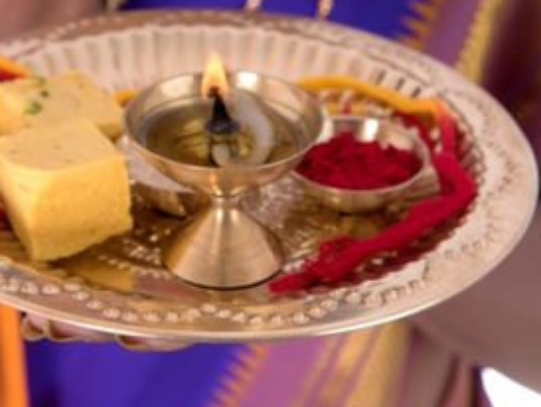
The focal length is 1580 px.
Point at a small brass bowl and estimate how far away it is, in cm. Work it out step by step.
Pixel: (370, 194)
Edge pixels: (310, 196), (419, 139)
Size in pixels = √((419 - 310)² + (196 - 139)²) = 123 px
Real size ≈ 4.2 cm
Depth = focal length × real size / size in pixels = 1580 × 4.2 / 123 = 54.0 cm
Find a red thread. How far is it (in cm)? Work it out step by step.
Pixel: (399, 232)
Edge pixels: (275, 293), (464, 170)
Size in pixels = √((464 - 275)² + (293 - 170)²) = 225 px
Real size ≈ 7.2 cm
Depth = focal length × real size / size in pixels = 1580 × 7.2 / 225 = 50.6 cm
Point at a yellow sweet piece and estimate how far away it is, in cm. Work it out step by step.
Pixel: (62, 186)
Edge pixels: (2, 137), (119, 234)
Size in pixels = √((119 - 2)² + (234 - 137)²) = 152 px
Real size ≈ 4.8 cm
Depth = focal length × real size / size in pixels = 1580 × 4.8 / 152 = 49.9 cm
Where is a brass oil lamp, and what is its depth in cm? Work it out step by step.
Pixel: (224, 162)
Edge pixels: (216, 56), (224, 287)
Size in pixels = √((224 - 216)² + (287 - 56)²) = 231 px
Real size ≈ 7.4 cm
Depth = focal length × real size / size in pixels = 1580 × 7.4 / 231 = 50.6 cm
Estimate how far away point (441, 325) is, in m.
0.666
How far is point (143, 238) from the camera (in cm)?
52.4
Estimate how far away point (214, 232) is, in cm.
50.5
